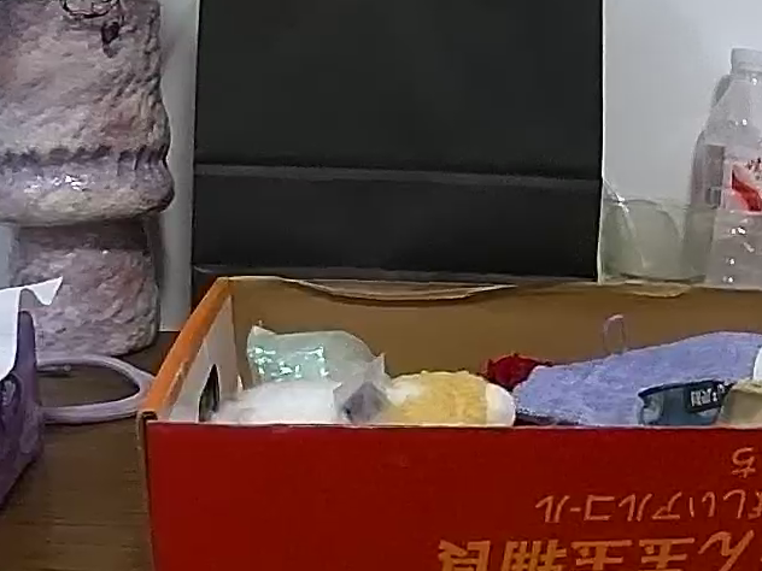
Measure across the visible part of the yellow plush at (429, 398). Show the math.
Actual size: about 5.0 cm
Edge pixels: (384, 398), (513, 400)
Size in the image = sqrt((513 - 384)^2 + (400 - 398)^2) = 129 px
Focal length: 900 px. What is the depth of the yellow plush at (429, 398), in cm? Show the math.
Depth = focal length * actual size / size in the image = 900 * 5.0 / 129 = 34.9 cm
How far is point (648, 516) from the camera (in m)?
0.264
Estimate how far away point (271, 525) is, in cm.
26.7
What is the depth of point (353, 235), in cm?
55.4
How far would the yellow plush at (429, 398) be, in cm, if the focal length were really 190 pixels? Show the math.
Depth = focal length * actual size / size in the image = 190 * 5.0 / 129 = 7.4 cm
